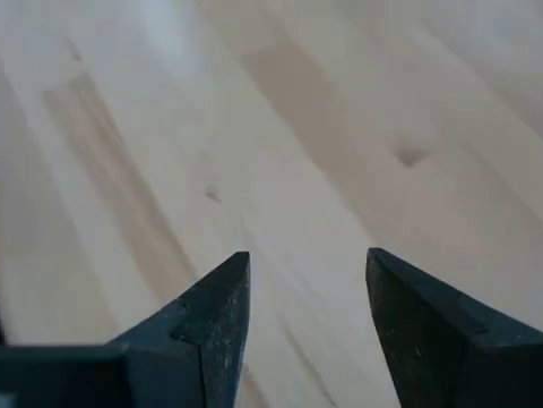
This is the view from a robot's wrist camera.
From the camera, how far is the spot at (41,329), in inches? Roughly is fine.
7

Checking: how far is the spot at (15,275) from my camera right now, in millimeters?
195

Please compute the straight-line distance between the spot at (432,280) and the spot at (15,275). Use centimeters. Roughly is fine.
21

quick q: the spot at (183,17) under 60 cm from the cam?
yes

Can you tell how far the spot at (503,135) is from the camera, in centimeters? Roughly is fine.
24

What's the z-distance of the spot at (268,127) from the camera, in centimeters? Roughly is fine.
24

